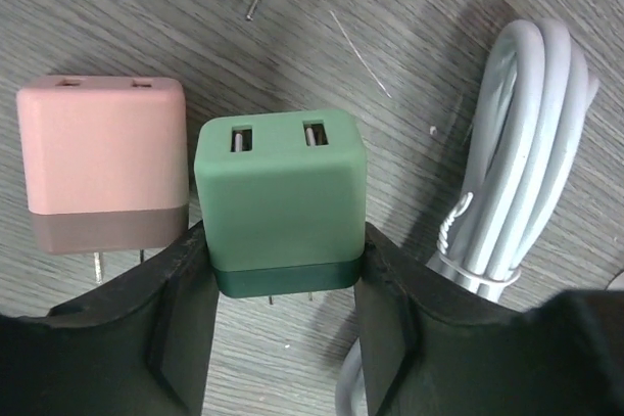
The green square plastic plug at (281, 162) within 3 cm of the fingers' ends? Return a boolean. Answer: false
